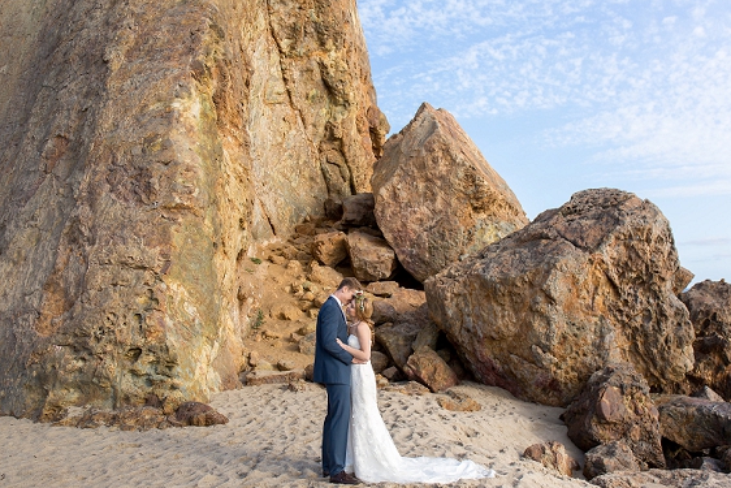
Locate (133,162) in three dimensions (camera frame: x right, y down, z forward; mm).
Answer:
(-3198, -1129, 8765)

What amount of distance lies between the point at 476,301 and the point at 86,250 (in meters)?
5.41

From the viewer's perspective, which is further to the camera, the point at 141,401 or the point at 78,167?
the point at 78,167

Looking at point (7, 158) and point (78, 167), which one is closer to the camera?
point (78, 167)

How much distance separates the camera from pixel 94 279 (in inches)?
319

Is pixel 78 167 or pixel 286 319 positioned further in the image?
pixel 286 319

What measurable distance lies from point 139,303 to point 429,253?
6.93m

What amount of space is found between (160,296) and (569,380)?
552 cm

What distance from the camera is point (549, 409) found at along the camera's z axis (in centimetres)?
851

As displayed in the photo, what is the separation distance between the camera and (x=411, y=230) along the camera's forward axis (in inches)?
531

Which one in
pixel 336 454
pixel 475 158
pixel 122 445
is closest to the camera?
pixel 336 454

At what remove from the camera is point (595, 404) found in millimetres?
7363

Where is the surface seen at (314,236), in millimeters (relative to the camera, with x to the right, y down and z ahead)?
(-1281, -194, 15840)

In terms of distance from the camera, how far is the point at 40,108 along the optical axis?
10.7m

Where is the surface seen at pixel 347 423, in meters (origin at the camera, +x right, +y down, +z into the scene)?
(-0.15, 1.49, 5.27)

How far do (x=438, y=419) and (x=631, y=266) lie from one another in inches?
142

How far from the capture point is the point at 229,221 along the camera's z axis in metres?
10.5

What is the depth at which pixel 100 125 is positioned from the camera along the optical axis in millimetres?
9155

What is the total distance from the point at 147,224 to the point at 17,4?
868cm

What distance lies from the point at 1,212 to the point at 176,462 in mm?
6184

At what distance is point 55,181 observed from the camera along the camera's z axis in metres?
9.29

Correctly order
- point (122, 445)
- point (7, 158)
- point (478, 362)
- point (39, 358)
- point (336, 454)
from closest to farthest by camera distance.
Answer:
point (336, 454)
point (122, 445)
point (39, 358)
point (478, 362)
point (7, 158)

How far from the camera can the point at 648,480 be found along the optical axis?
6.10m
